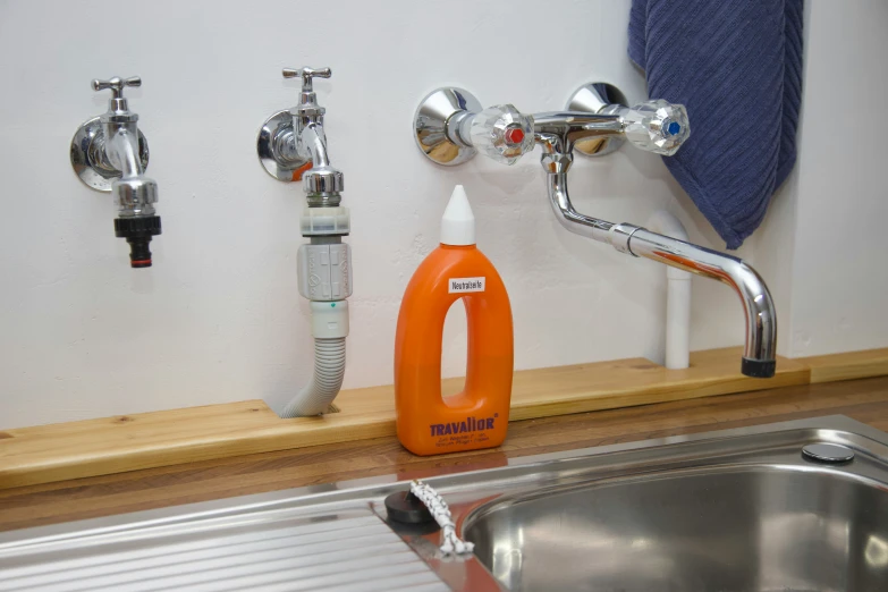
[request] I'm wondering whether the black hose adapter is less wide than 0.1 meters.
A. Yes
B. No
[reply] A
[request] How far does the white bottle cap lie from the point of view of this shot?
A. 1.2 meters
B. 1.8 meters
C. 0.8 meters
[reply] A
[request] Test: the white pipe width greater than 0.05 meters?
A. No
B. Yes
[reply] A
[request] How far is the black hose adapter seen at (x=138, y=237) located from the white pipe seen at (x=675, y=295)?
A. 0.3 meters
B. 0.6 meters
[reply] B
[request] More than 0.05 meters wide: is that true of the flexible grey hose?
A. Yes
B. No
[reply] B
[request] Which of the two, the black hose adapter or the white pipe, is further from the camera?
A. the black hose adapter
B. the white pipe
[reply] B
